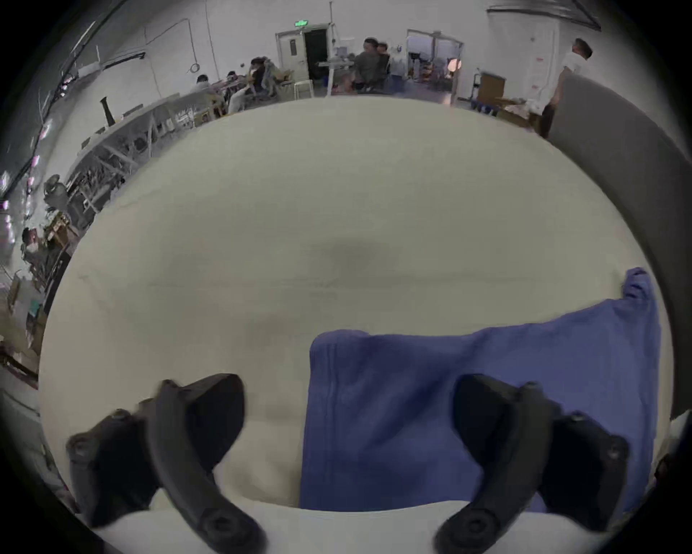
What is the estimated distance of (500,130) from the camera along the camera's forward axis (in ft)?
1.477

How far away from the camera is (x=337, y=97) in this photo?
62.9 centimetres
